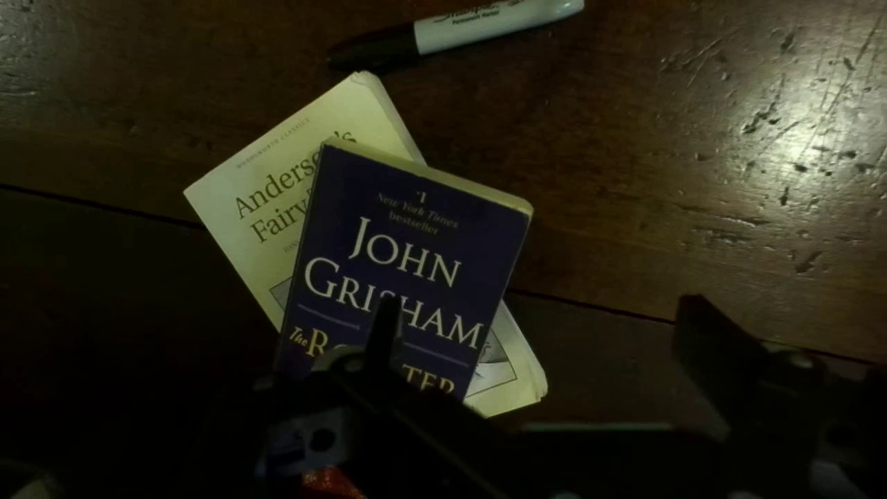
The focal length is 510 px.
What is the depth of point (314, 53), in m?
0.292
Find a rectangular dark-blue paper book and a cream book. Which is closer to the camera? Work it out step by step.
Rectangular dark-blue paper book: at (414, 233), depth ≈ 24.5 cm
Cream book: at (247, 198), depth ≈ 29.0 cm
Depths: 24.5 < 29.0
Answer: rectangular dark-blue paper book
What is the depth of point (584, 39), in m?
0.268
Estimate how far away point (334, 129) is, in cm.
27.1
